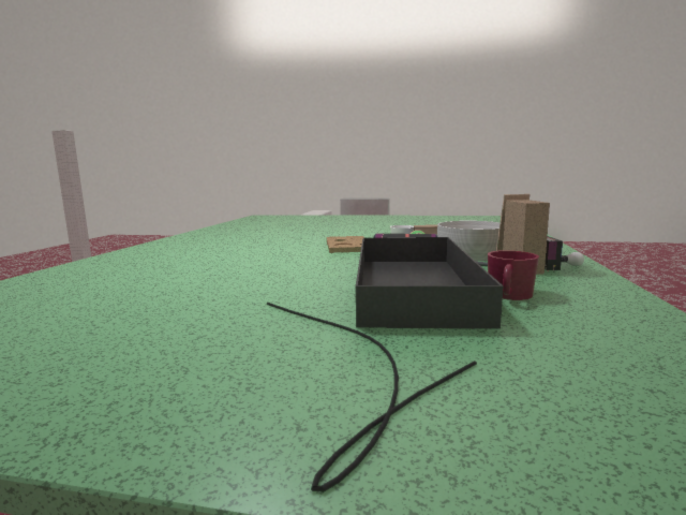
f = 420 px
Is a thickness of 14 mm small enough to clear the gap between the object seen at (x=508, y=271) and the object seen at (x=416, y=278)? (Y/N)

Y

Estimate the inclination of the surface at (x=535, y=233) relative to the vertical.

0°

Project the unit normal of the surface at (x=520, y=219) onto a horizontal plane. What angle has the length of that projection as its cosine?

0°

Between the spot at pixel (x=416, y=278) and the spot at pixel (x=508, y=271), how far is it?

182 mm

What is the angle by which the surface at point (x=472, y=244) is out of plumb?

4°

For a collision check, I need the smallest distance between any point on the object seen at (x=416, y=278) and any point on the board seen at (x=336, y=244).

116 mm

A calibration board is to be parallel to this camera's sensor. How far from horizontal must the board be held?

78°

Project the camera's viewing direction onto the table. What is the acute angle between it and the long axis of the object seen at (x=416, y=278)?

4°

